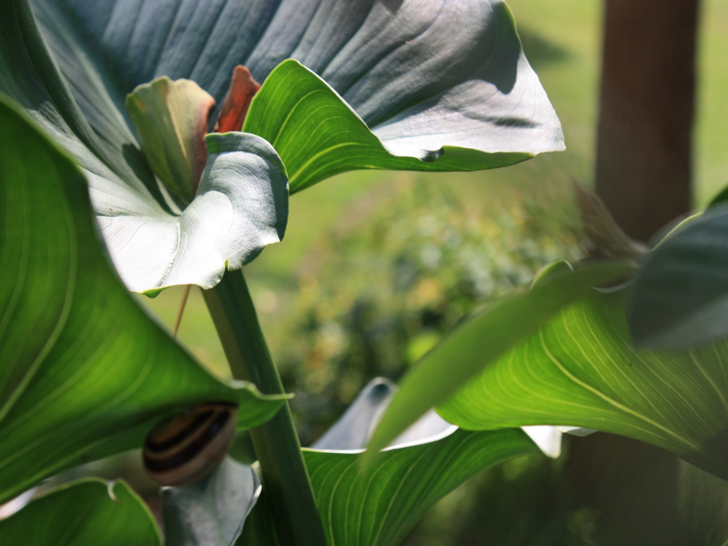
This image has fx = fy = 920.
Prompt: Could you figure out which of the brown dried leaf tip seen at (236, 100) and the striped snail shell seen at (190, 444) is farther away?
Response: brown dried leaf tip

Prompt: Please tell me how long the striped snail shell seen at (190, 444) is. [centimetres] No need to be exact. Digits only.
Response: 2

